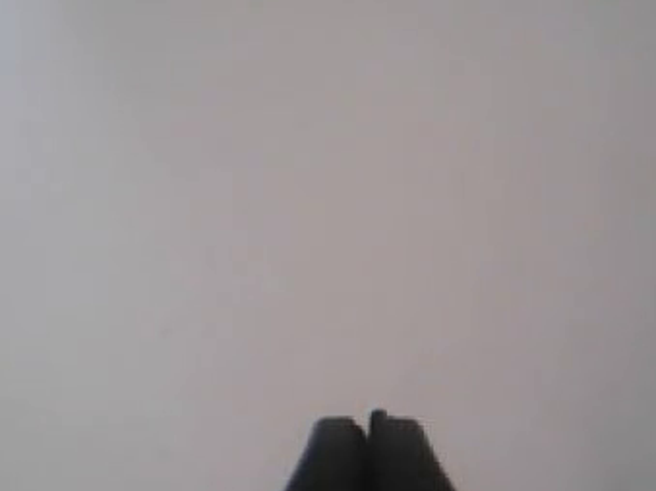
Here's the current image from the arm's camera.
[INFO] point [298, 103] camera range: 38.0 cm.
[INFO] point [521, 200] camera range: 33.0 cm.
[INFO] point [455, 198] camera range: 33.4 cm.
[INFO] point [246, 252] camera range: 32.7 cm.
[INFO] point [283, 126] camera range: 37.0 cm.
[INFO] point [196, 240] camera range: 33.3 cm.
